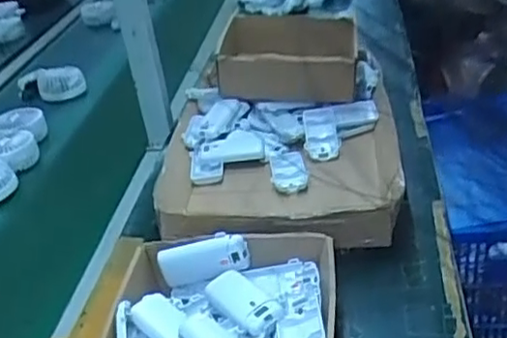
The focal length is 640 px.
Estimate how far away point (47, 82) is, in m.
1.286
